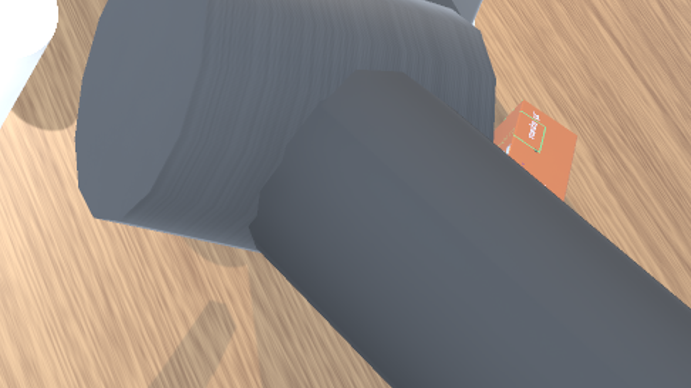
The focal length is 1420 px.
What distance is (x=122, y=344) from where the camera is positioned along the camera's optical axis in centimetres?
68.8

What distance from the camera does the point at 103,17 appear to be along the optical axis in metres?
0.513

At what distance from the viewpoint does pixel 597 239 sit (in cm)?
42.6

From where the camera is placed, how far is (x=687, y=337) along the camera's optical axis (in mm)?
400

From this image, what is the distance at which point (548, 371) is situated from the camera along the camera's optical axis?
39.5cm

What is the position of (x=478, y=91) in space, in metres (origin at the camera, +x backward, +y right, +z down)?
(-0.487, 0.045, -0.035)

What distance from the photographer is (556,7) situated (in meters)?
1.132

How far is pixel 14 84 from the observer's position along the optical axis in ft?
2.053

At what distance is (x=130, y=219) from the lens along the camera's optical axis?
460mm

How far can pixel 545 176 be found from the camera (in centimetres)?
90.1
